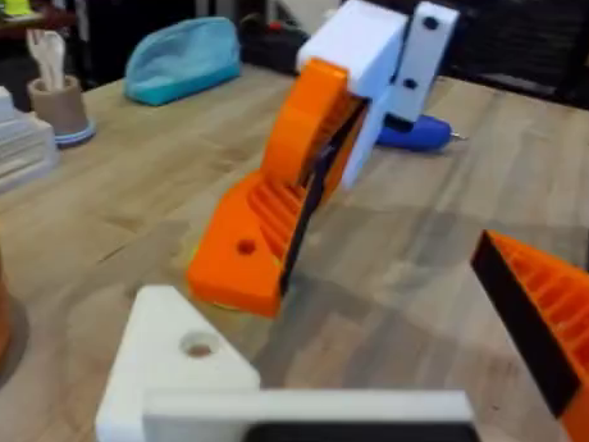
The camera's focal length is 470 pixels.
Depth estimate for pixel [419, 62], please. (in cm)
24.9 cm

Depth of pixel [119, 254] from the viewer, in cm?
41.6 cm

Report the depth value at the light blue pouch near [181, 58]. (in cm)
70.6 cm

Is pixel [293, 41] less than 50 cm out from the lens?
no

